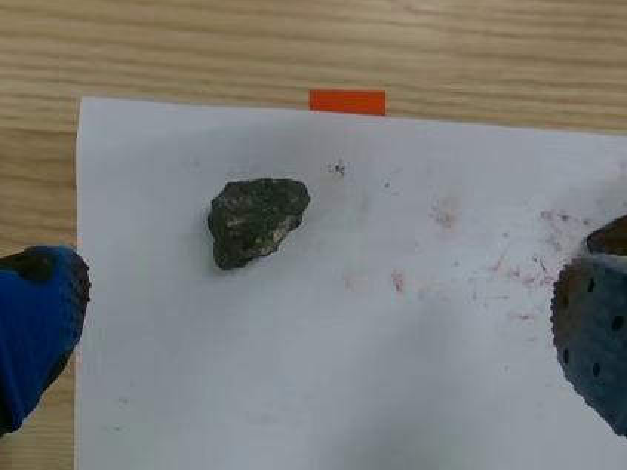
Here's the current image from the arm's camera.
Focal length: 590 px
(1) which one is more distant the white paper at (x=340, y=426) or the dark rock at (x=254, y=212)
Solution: I think the white paper.
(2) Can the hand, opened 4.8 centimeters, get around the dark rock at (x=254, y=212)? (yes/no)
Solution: yes
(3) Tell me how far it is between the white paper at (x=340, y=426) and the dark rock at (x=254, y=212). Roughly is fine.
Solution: ~7 centimeters
